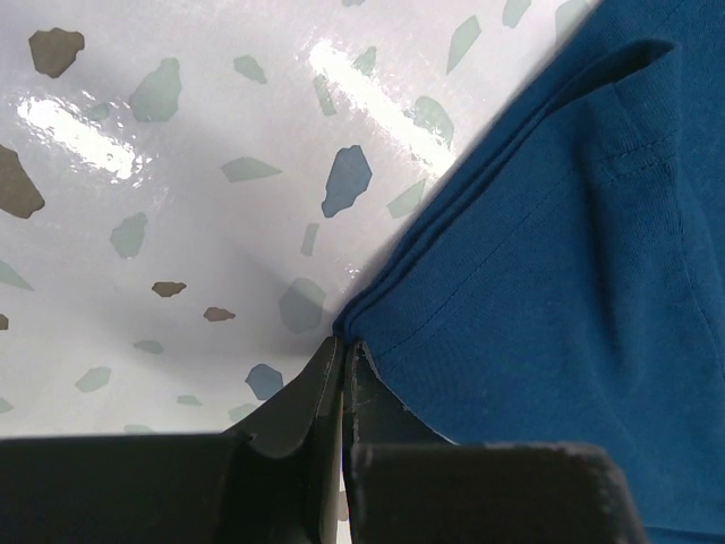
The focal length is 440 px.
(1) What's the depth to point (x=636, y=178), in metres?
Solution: 0.142 meters
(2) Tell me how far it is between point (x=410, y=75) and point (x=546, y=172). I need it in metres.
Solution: 0.055 meters
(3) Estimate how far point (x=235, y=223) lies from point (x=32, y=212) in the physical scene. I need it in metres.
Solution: 0.049 meters
